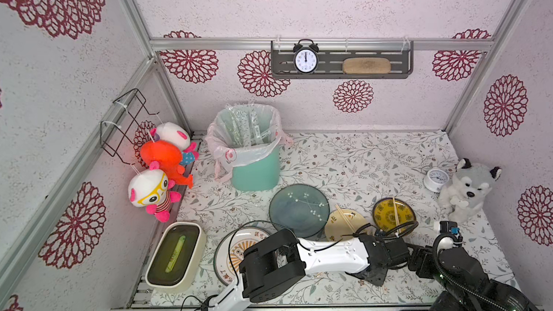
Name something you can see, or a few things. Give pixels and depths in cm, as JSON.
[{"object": "white pink plush doll", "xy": [172, 132], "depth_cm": 95.4}, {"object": "white plush doll yellow glasses", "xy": [158, 197], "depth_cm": 83.6}, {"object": "small white round gauge", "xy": [435, 177], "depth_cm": 103.1}, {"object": "wooden brush", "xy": [350, 65], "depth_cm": 92.6}, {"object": "red orange plush toy", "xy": [159, 152], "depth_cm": 91.3}, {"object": "husky plush toy", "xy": [463, 196], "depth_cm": 86.1}]
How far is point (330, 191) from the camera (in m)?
1.045
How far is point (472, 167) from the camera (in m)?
0.851
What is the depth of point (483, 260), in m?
0.876
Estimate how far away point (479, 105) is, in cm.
107.7
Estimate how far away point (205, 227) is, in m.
0.949
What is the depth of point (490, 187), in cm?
84.0
